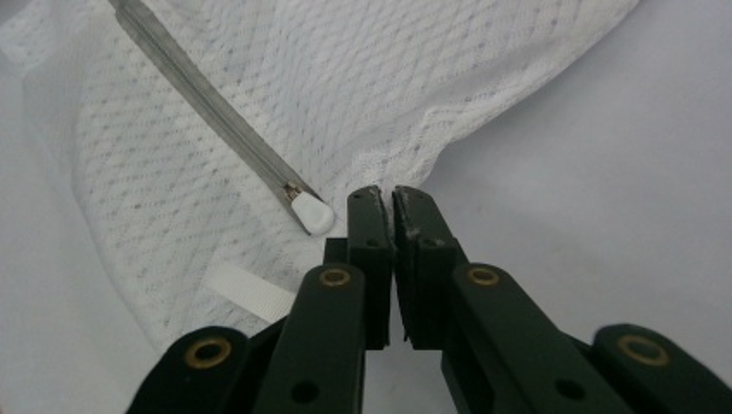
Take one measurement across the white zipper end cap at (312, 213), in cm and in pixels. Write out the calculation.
Physical size ≈ 1.0 cm
Opposite edges: (300, 221), (325, 205)
Size in the image = √((325 − 300)² + (221 − 205)²) = 30 px
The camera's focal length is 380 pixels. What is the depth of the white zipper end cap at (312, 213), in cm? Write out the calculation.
Depth = focal length × physical size ÷ size in the image = 380 × 1.0 ÷ 30 = 12.7 cm
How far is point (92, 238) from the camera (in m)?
0.164
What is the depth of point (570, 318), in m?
0.110
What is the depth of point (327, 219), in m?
0.126
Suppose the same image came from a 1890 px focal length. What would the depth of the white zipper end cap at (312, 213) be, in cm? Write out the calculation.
Depth = focal length × physical size ÷ size in the image = 1890 × 1.0 ÷ 30 = 63.0 cm
